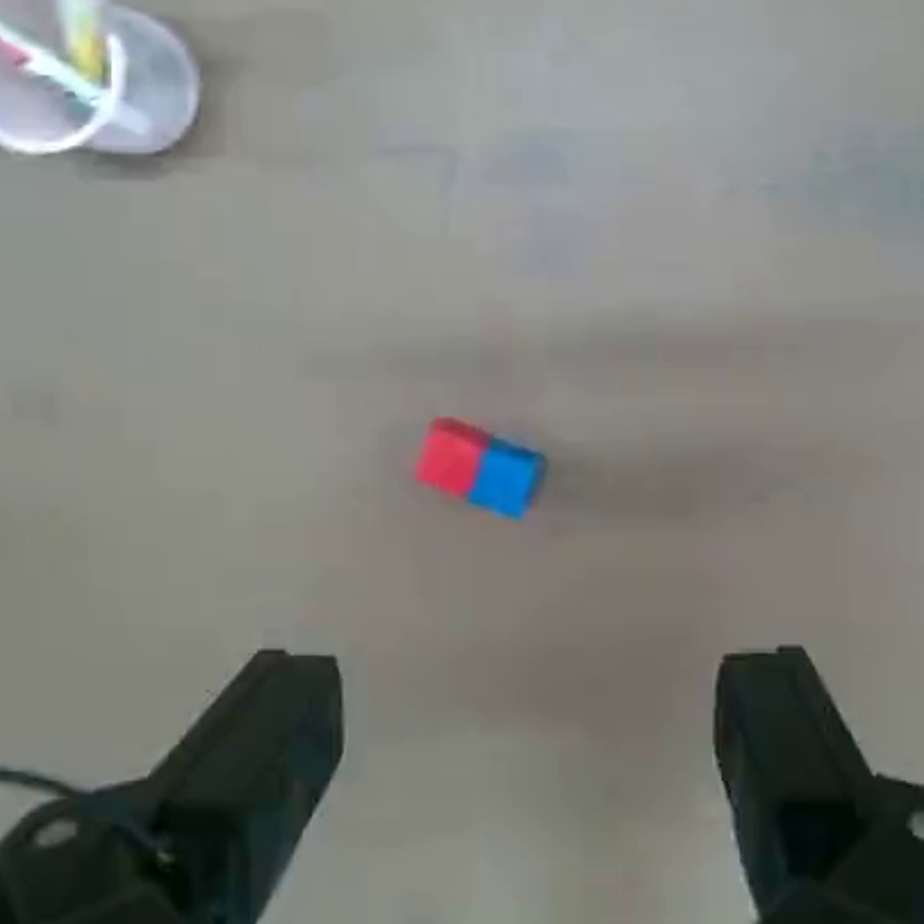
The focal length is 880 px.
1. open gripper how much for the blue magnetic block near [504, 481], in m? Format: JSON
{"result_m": 0.036}
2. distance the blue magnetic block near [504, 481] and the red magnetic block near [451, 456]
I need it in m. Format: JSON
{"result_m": 0.035}
